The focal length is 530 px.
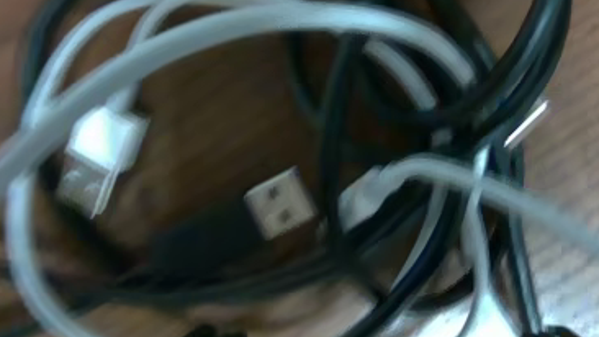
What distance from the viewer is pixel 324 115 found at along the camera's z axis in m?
0.114

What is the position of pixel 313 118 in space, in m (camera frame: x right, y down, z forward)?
(0.004, -0.012, 0.128)

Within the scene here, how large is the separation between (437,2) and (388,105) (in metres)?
0.025

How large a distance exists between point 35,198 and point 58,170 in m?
0.011

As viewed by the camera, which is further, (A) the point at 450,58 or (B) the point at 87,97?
(B) the point at 87,97

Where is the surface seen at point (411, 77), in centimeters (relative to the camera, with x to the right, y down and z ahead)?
(2.5, -2.0, 11.4)

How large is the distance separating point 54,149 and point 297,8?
71 mm

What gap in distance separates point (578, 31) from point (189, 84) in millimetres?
95

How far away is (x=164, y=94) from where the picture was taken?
13.8 centimetres

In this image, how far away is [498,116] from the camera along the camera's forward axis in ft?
0.341

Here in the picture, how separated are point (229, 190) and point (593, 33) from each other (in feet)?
0.316

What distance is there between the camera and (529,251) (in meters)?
0.124

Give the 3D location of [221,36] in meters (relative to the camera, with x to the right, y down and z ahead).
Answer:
(-0.018, -0.031, 0.128)

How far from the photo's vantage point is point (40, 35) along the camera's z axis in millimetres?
140

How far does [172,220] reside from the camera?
0.459ft

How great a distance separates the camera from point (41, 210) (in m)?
0.146

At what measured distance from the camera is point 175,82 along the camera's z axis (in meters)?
0.137

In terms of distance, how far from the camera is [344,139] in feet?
0.412

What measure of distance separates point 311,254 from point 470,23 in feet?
0.213

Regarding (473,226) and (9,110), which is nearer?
(473,226)

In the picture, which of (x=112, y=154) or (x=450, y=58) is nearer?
(x=450, y=58)
